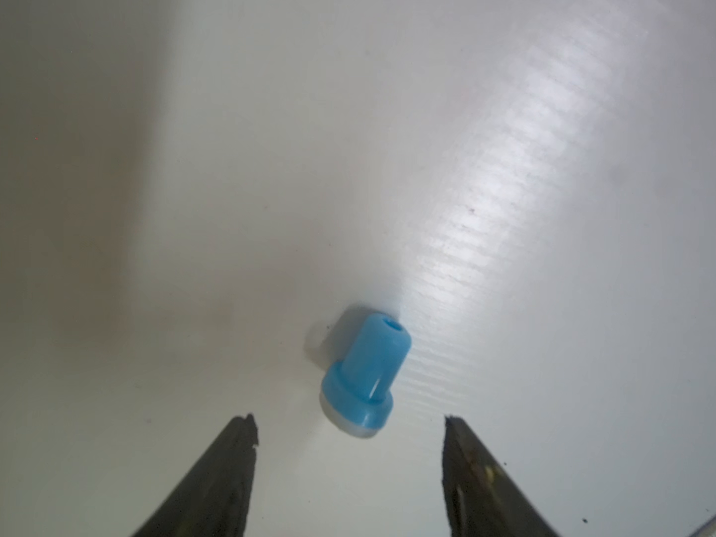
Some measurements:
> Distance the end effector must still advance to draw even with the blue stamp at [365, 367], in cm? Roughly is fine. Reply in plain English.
The gripper's remaining advance to be level with the blue stamp at [365, 367] is 2 cm.
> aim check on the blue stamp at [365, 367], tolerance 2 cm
yes
